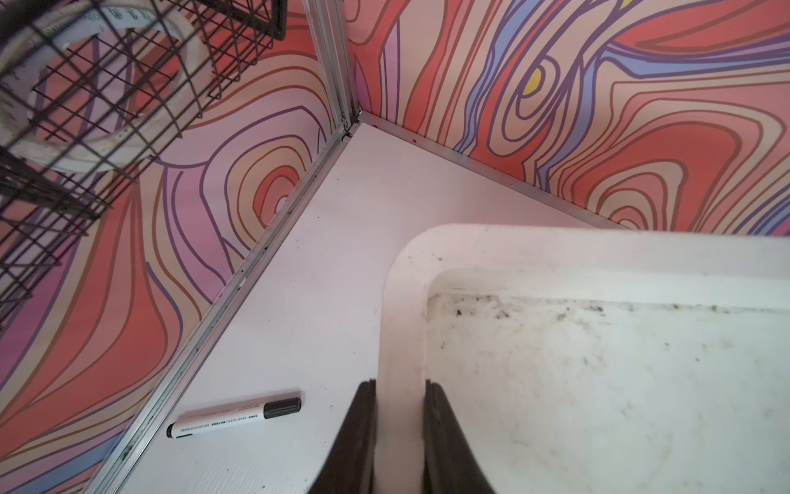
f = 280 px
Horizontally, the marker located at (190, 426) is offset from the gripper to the left.
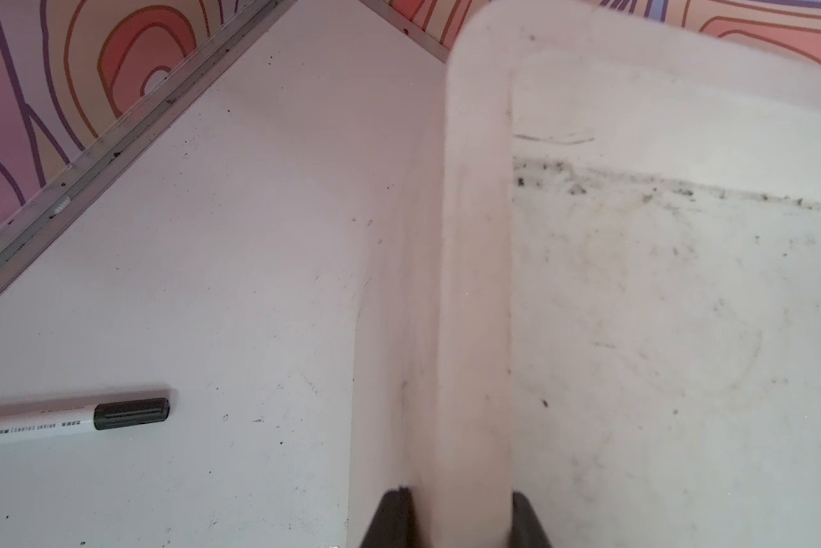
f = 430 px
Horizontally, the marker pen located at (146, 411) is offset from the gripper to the left.
